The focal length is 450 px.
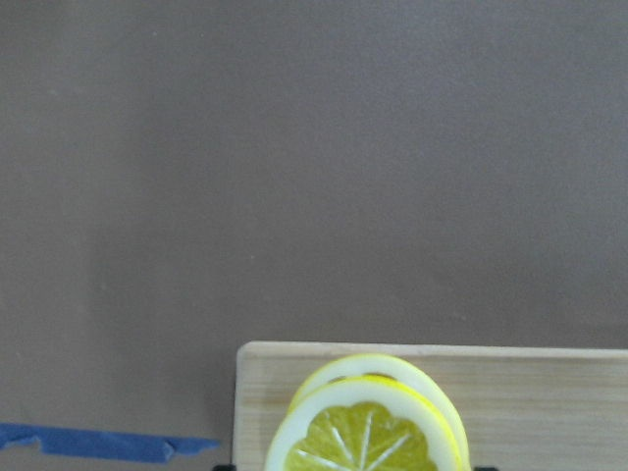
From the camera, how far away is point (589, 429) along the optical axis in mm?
155

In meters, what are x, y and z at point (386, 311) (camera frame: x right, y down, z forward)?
(0.028, 0.030, 0.178)

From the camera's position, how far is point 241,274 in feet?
0.599

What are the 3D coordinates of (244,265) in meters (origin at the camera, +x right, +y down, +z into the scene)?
(-0.028, 0.013, 0.183)

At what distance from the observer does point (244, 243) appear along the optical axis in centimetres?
18.4

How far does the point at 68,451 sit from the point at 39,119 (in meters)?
0.138

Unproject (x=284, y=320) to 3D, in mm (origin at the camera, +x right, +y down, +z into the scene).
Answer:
(-12, 34, 179)

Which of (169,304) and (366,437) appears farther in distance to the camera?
(169,304)

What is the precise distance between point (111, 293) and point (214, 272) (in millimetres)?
43

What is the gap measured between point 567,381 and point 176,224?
6.23 inches

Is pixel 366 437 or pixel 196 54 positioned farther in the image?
pixel 196 54

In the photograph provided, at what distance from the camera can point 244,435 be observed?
16.2 centimetres

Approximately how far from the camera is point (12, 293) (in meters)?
0.186

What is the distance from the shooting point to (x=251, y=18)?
197 millimetres

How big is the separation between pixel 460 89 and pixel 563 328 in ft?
0.339

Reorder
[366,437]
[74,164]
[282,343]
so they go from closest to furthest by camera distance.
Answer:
[366,437] < [282,343] < [74,164]

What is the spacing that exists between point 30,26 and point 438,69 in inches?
7.11

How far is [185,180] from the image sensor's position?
0.189m

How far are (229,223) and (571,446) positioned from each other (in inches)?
5.85

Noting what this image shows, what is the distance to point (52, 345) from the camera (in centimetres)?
18.2

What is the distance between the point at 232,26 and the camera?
19.7 cm

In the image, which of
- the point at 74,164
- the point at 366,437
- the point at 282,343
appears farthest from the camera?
the point at 74,164

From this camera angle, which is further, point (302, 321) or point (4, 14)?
point (4, 14)
